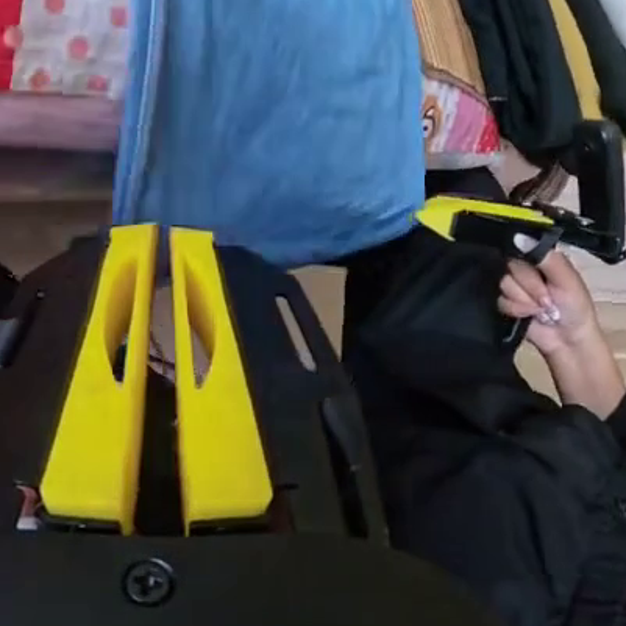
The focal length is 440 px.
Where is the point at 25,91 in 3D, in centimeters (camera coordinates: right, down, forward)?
(-12.4, -9.9, 15.0)

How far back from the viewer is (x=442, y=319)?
61.0 centimetres

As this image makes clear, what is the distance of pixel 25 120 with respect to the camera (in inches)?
6.45

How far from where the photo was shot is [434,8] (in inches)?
18.70

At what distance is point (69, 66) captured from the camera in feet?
0.519

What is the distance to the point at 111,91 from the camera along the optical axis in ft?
0.606

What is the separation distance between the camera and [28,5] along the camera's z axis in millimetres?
127

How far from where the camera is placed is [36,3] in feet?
0.422

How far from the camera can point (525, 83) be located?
1.840 ft

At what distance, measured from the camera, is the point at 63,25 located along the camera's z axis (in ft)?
0.472
